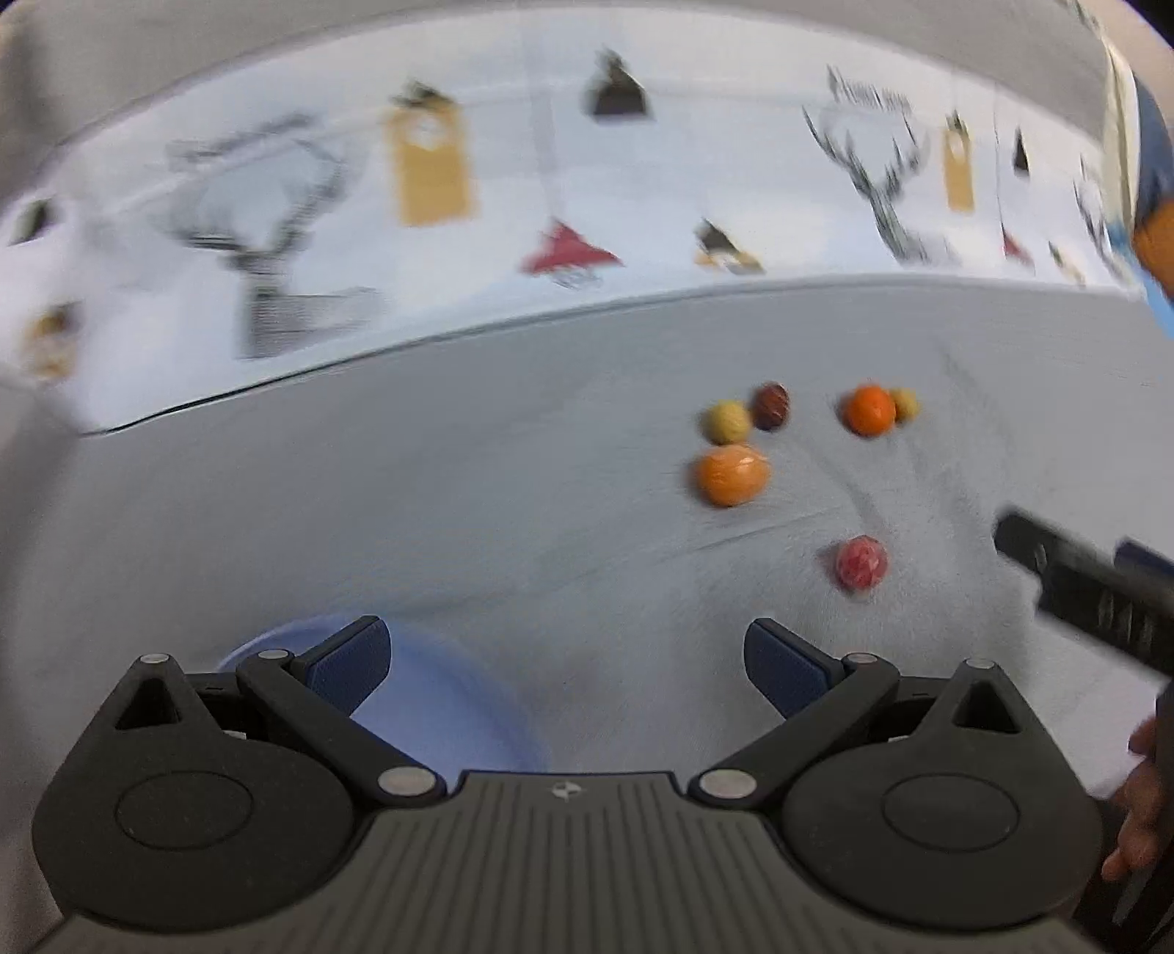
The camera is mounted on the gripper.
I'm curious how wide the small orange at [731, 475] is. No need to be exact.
around 4cm

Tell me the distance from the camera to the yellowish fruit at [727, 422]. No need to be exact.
around 32cm

